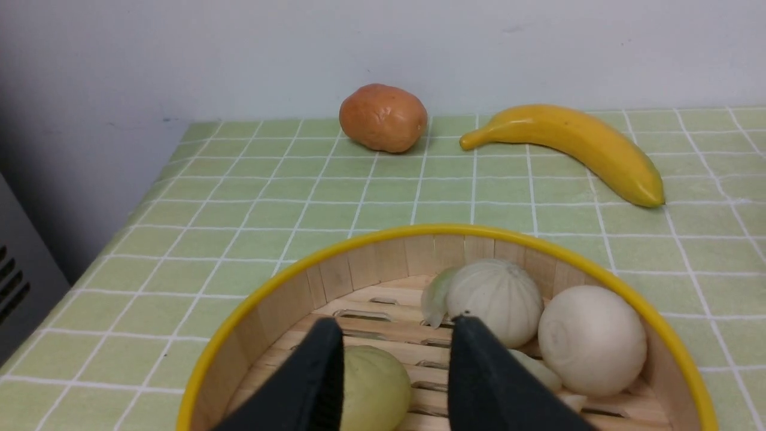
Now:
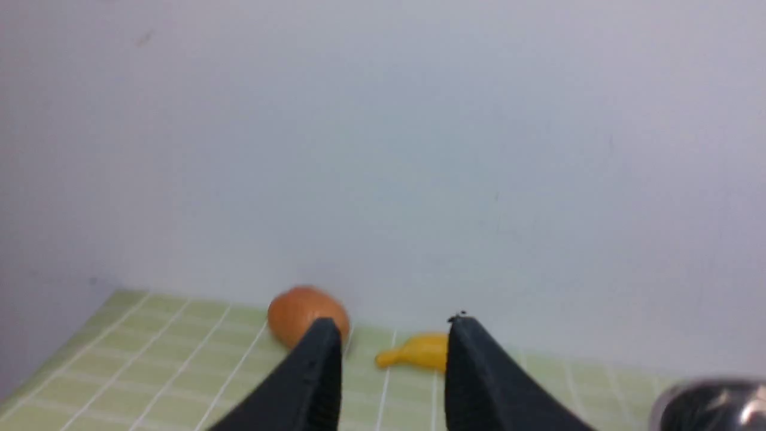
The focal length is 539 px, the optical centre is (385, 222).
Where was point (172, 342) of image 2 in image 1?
[254, 160]
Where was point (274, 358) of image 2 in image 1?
[356, 156]
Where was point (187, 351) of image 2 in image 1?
[271, 166]
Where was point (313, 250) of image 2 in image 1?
[374, 41]
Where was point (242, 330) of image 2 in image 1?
[319, 139]
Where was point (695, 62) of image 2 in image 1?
out of view
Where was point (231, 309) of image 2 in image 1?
[305, 123]
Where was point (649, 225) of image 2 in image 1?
out of view
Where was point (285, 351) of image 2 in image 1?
[366, 151]
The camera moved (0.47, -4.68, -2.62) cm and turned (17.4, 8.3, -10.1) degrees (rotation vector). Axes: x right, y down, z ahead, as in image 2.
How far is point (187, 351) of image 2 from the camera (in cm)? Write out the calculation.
Same point in image 1: (271, 166)
Lens distortion: small
Corrected for the turn = (271, 166) rotated by (-17.4, -8.3, 10.1) degrees = (182, 304)
Disparity in y = 304 - 351 = -47 px
Pixels from centre = 304 - 222 = 82 px
Depth = (focal length × move down - pixels from centre × move ahead) / disparity = (539 × (-4.68) - 82 × (-2.62)) / (-47) = (-2522.52 - (-214.84)) / (-47) = -2307.68 / (-47) = 49.1 cm
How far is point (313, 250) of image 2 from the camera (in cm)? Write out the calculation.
Same point in image 1: (374, 41)
Lens distortion: small
Corrected for the turn = (374, 41) rotated by (-17.4, -8.3, 10.1) degrees = (314, 204)
Disparity in y = 204 - 250 = -46 px
Pixels from centre = 204 - 222 = -18 px
Depth = (focal length × move down - pixels from centre × move ahead) / disparity = (539 × (-4.68) - (-18) × (-2.62)) / (-46) = (-2522.52 - 47.16) / (-46) = -2569.68 / (-46) = 55.9 cm
